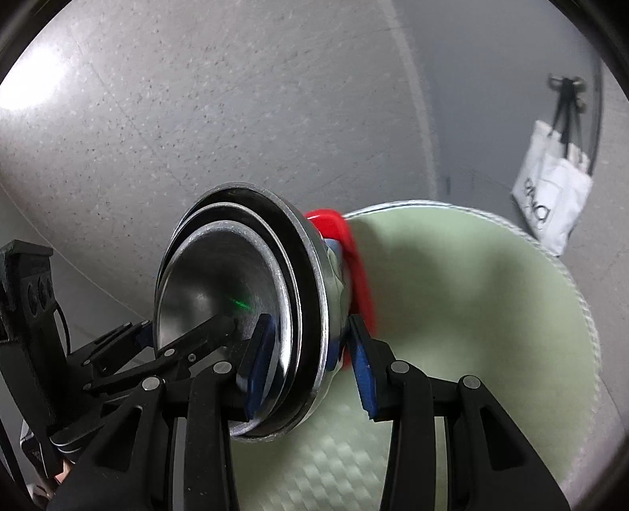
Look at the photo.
Work out whether the spot at pixel x=388, y=139 or the spot at pixel x=240, y=163 is the more distant one.
Answer: Farther: the spot at pixel x=388, y=139
For this image, determine the depth of the green worktop near x=485, y=314. No need to be exact.
Answer: Its depth is about 23 cm.
Check whether the distance from the camera to the spot at pixel x=510, y=160 exceeds 40 cm. (Y/N)
Answer: Y
What's the distance to the spot at pixel x=205, y=158 from the camera position? No need to be exact.
Answer: 85 cm, roughly.
Estimate the distance from the camera to the spot at pixel x=137, y=305. No need to be exact.
Answer: Roughly 107 cm.
